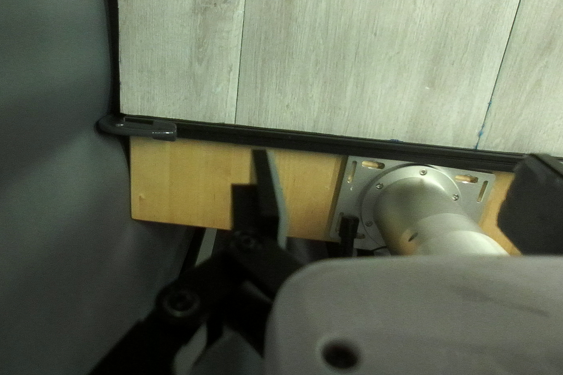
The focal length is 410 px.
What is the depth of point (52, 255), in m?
0.417
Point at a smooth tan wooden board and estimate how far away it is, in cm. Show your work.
Position in the image: (376, 37)
Edges: (243, 33), (502, 55)
Size in pixels = √((502 − 243)² + (55 − 33)²) = 260 px
Physical size ≈ 30.3 cm
Depth = focal length × physical size / size in pixels = 410 × 30.3 / 260 = 47.8 cm
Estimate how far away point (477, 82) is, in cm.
49.2
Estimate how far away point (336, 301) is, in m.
0.073
